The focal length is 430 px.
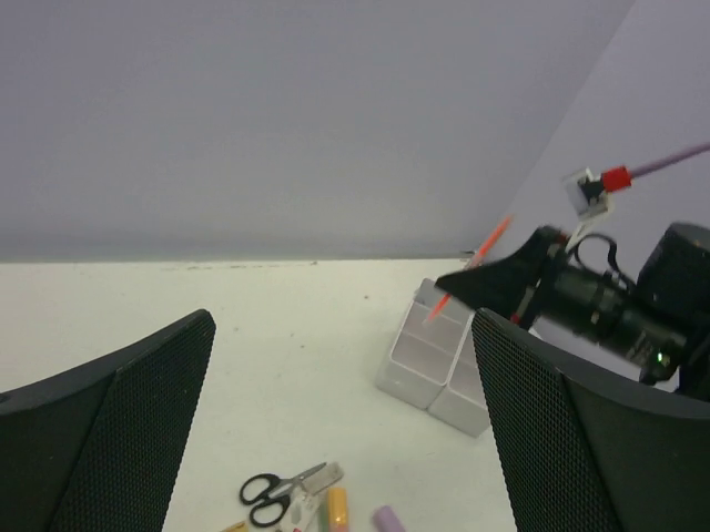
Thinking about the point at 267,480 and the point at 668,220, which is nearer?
the point at 267,480

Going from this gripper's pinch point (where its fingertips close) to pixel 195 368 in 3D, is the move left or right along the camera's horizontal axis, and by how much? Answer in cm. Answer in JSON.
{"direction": "left", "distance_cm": 4.4}

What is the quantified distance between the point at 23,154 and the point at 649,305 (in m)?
0.746

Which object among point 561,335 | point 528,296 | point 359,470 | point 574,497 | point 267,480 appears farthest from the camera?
point 561,335

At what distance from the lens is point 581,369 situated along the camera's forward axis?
3.65 inches

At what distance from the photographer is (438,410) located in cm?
66.9

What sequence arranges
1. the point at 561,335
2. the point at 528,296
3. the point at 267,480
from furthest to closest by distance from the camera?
1. the point at 561,335
2. the point at 267,480
3. the point at 528,296

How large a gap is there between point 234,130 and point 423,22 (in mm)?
334

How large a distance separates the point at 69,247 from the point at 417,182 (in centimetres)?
63.4

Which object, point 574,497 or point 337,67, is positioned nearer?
point 574,497

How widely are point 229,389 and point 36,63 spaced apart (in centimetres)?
47.3

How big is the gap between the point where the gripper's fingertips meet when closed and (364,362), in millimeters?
584

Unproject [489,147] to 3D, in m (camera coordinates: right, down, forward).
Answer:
(0.266, -0.252, 0.897)

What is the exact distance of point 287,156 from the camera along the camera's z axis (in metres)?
0.730

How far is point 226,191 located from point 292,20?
0.287 m

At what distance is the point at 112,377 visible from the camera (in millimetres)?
91

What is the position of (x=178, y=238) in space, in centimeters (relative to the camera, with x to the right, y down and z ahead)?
(-32.4, -5.4, 75.9)

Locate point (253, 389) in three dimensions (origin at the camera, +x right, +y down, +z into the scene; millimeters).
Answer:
(-154, 171, 613)

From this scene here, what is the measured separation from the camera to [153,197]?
690 millimetres

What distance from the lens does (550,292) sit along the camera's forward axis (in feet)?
1.187

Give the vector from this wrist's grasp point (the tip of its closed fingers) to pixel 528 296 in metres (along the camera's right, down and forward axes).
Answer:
(0.153, -0.001, 0.227)

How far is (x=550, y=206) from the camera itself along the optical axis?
0.958 meters

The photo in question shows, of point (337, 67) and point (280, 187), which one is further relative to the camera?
point (280, 187)

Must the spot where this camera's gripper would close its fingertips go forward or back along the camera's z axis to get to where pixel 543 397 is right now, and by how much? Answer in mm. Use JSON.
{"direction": "back", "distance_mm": 54}

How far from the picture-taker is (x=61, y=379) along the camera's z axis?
9.1 cm

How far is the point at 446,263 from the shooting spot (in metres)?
1.029

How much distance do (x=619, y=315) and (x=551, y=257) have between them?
0.228 ft
